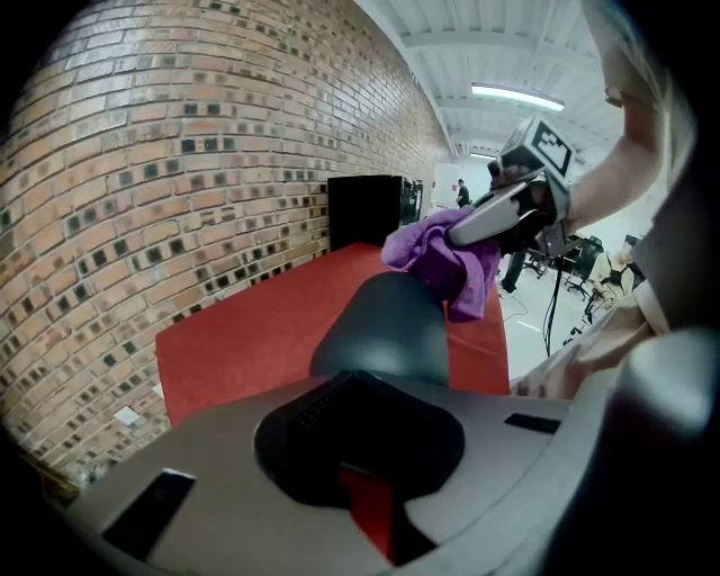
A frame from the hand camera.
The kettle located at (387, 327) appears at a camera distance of 4.8in.
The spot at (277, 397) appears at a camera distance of 2.4in.
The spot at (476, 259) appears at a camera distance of 6.3in.
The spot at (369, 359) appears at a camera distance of 4.3in.
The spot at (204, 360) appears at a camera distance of 8.6in.
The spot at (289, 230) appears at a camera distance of 29.4in.
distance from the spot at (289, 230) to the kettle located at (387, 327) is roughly 29.8in
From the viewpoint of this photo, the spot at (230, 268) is 22.3in away.
